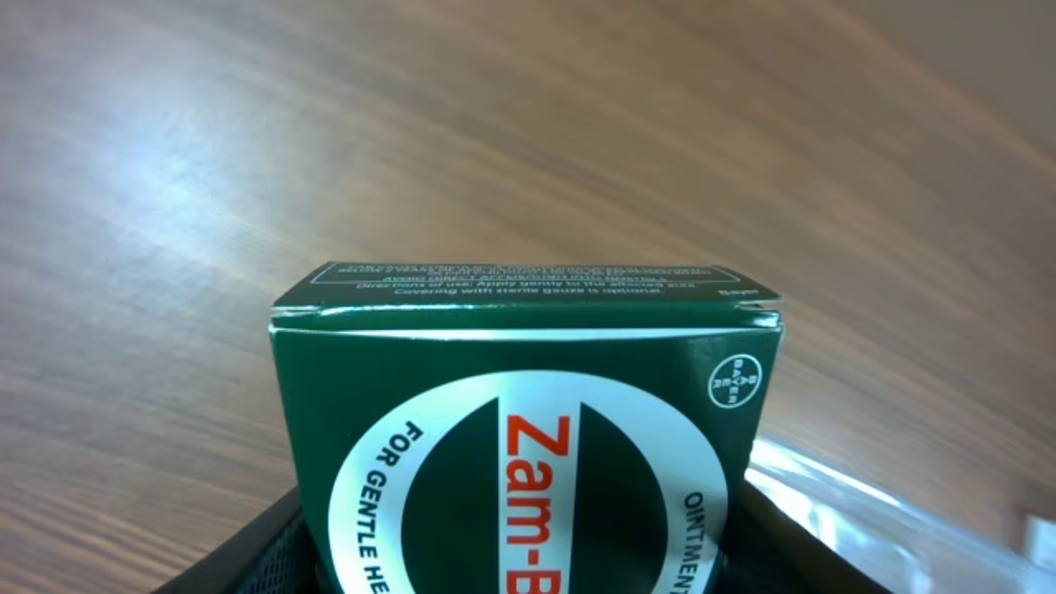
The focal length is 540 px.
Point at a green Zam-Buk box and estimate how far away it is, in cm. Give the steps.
Position in the image: (522, 401)
Edges: (289, 428), (756, 428)
Size in the image = 756 − 289 = 467 px
Real size ≈ 5.9 cm
Depth = focal length × real size / size in the image = 540 × 5.9 / 467 = 6.8 cm
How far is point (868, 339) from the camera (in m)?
0.385
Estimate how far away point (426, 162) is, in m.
0.313
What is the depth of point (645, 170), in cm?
35.0
